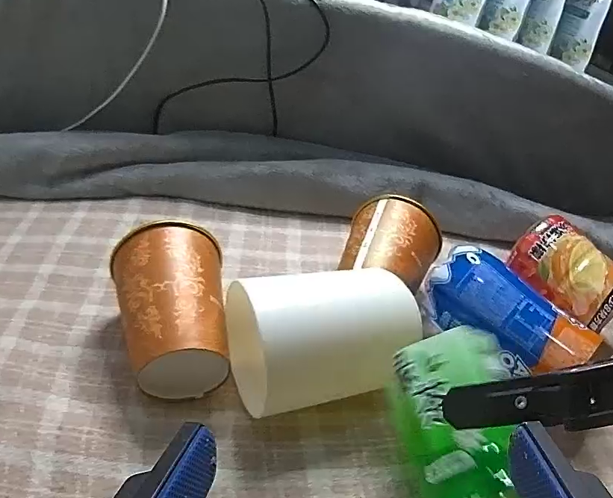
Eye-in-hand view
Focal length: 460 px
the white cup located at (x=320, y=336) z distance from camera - 0.219 m.
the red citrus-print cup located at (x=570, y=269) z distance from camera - 0.310 m.
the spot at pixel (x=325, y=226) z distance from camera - 0.422 m.
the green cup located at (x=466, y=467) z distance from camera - 0.173 m.
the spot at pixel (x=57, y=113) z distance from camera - 0.402 m.
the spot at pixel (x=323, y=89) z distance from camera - 0.415 m.
